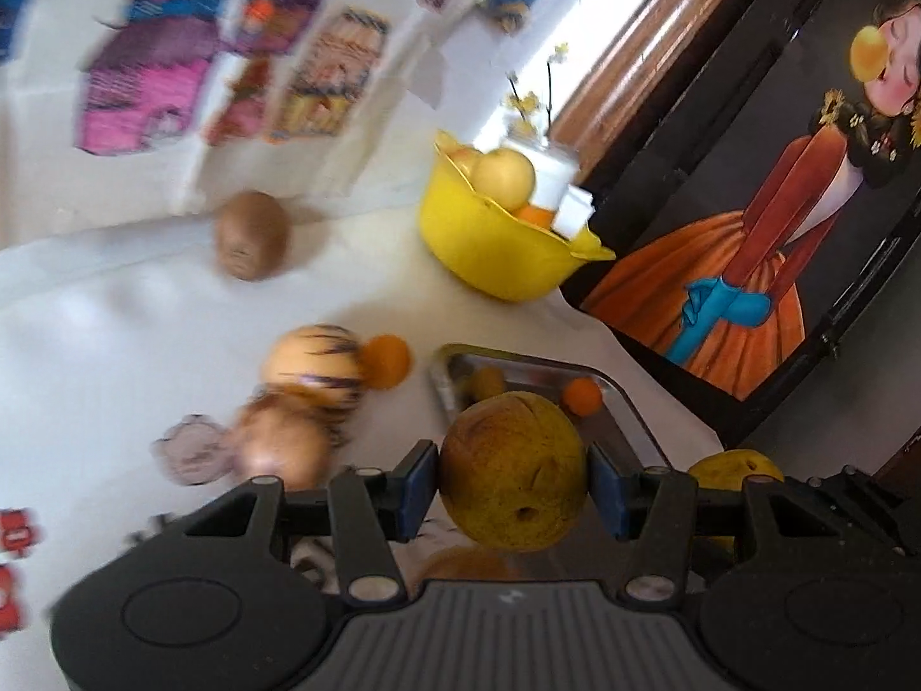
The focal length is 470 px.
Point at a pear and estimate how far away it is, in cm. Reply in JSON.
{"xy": [513, 472], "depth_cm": 13.5}
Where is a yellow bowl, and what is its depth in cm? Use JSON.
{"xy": [501, 239], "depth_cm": 40.4}
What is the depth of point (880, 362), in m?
1.071
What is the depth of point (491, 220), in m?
0.393
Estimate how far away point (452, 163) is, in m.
0.389
